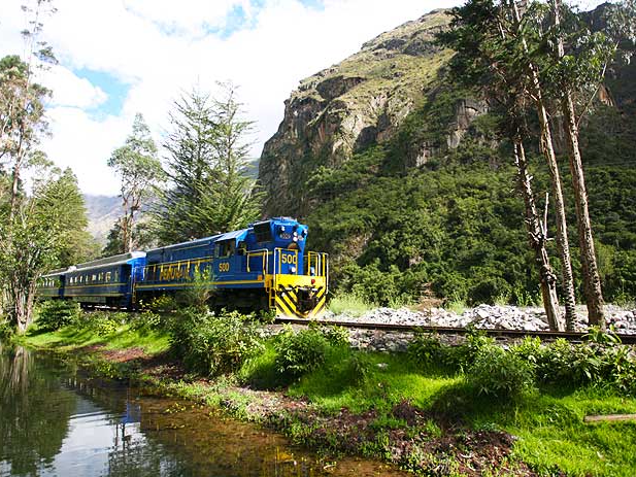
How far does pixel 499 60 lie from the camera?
12.0 m

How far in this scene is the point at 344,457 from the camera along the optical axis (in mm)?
6157

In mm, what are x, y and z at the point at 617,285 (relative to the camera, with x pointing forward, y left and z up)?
(20988, -14667, -2322)

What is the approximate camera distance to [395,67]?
71.3 m

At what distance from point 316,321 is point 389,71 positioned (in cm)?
6761

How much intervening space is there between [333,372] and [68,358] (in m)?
12.0

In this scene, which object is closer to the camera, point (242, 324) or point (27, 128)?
point (242, 324)

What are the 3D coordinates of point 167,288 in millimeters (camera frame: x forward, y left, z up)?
(19448, 6771, -2277)

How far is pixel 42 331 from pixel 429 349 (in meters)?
21.6

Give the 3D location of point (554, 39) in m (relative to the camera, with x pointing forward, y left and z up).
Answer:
(11.75, -6.46, 5.44)

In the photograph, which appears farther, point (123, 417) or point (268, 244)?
point (268, 244)

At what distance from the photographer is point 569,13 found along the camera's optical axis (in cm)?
1225

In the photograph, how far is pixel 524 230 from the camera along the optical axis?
29243 millimetres

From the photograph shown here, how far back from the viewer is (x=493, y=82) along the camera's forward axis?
12.9 metres

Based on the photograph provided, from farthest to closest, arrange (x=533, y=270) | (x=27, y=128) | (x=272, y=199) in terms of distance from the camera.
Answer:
(x=272, y=199) > (x=27, y=128) > (x=533, y=270)

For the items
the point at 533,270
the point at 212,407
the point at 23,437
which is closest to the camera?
the point at 23,437

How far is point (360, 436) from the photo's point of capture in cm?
653

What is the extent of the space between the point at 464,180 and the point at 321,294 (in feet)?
88.5

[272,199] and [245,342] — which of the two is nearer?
[245,342]

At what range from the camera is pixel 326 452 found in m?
6.35

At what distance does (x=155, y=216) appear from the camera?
1062 inches

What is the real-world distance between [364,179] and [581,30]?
37.6m

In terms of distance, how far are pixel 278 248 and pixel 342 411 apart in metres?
7.62
